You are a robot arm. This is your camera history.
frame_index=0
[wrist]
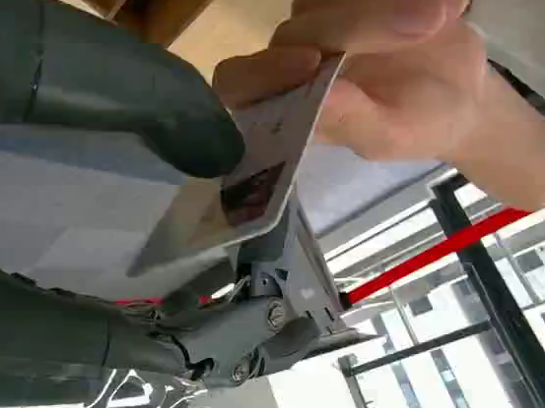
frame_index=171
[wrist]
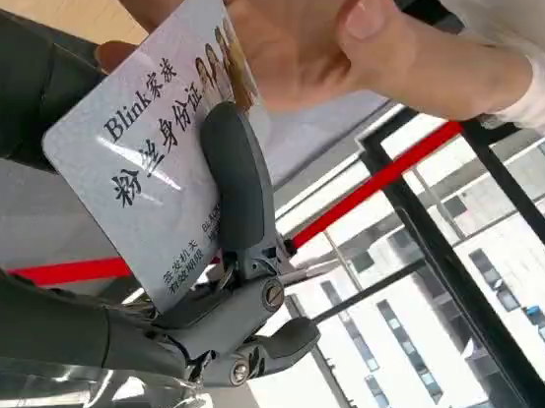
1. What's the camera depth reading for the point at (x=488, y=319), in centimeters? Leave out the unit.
307
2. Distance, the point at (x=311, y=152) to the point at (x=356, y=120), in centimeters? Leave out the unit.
45
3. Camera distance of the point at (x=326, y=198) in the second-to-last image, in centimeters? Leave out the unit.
299
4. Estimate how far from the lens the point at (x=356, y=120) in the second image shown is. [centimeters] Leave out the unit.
340
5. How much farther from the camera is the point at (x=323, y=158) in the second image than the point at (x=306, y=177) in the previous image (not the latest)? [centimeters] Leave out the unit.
86
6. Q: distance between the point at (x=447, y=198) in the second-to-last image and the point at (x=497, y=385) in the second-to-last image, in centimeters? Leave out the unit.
139
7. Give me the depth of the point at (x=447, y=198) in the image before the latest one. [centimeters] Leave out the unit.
334
